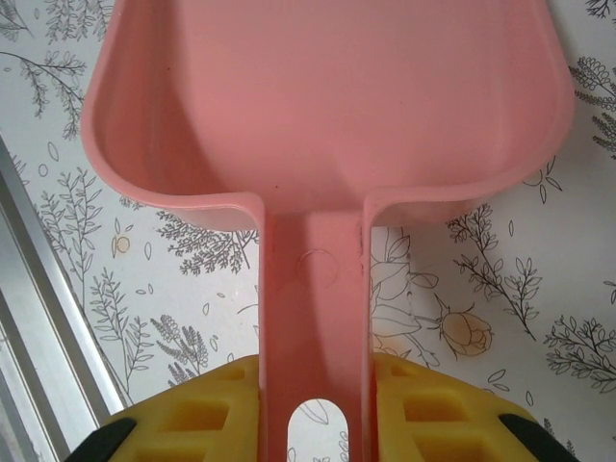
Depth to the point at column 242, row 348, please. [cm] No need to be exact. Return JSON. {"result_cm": 16}
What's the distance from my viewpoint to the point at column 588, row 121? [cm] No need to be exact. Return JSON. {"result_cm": 14}
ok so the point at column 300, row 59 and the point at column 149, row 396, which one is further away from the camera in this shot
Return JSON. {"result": "point at column 149, row 396"}
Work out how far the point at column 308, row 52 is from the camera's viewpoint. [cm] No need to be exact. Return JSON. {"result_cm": 14}
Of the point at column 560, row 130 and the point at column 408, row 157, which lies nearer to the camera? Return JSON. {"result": "point at column 560, row 130"}
